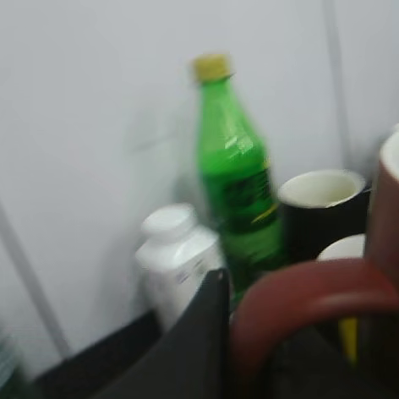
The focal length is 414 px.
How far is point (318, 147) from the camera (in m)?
0.53
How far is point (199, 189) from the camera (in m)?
0.42
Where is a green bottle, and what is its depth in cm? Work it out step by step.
Pixel: (234, 181)
Endpoints: (203, 182), (269, 164)
Size in pixels = √((269 − 203)² + (182 − 164)²) = 68 px
Real size ≈ 5.6 cm
Depth = focal length × real size ÷ size in pixels = 414 × 5.6 ÷ 68 = 34.1 cm
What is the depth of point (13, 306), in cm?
33.8
